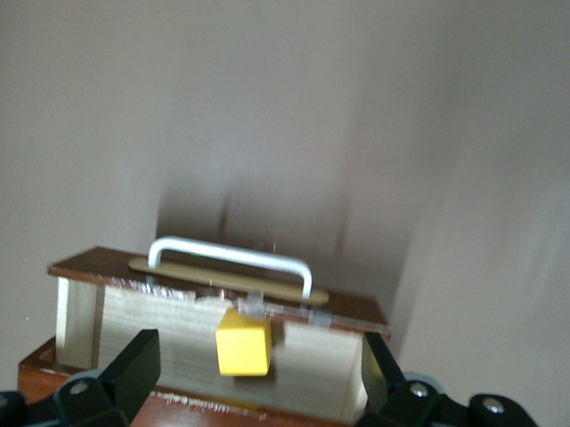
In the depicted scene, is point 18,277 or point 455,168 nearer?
point 455,168

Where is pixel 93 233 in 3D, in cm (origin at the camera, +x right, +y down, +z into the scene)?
(-29.0, 2.8, 51.2)

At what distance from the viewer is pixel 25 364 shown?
325 millimetres

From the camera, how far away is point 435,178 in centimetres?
45.8

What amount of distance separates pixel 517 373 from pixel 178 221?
547 millimetres

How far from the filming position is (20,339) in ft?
1.83

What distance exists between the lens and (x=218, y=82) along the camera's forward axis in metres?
0.45

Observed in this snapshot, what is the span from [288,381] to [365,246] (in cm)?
20.4

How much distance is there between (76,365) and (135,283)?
146 mm

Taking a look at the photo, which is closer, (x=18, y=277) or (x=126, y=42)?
(x=126, y=42)

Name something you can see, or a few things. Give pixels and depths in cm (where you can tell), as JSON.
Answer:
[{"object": "handle", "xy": [232, 258]}, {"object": "block", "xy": [244, 342], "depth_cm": 34.3}, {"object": "drawer", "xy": [161, 325]}]

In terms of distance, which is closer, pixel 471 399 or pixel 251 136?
pixel 471 399

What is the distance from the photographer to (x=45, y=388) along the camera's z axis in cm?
32.7

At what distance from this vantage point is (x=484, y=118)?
438mm

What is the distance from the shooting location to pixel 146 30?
44.7 cm

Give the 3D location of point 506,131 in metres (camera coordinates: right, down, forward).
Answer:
(0.282, -0.108, 0.439)

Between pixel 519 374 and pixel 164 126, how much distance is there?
24.70 inches

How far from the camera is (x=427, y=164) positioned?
0.46 meters
